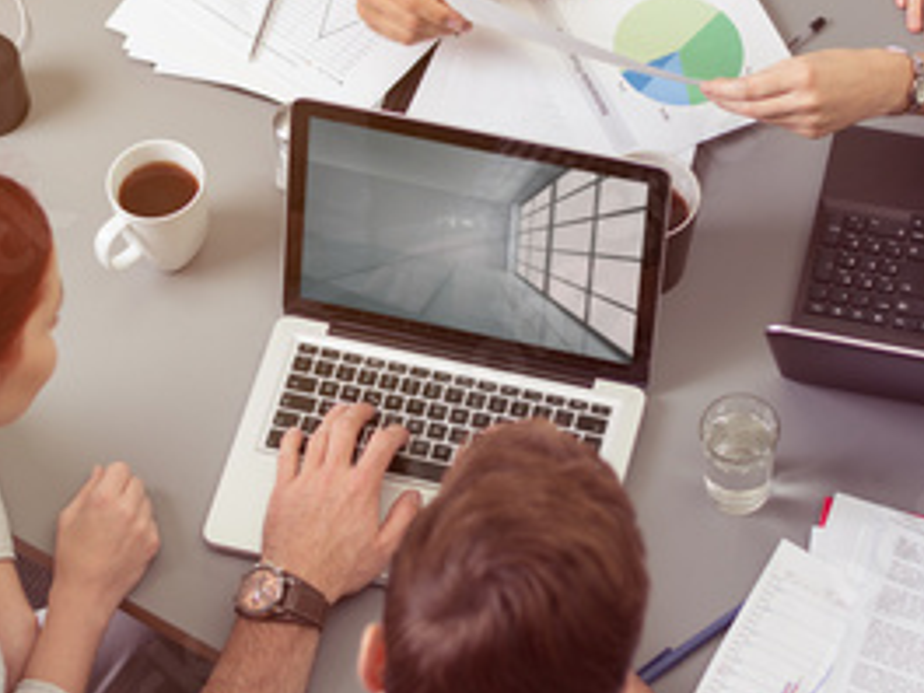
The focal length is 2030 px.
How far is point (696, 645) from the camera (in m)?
1.73
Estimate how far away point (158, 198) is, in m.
1.92
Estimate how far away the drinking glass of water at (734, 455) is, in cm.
178.6
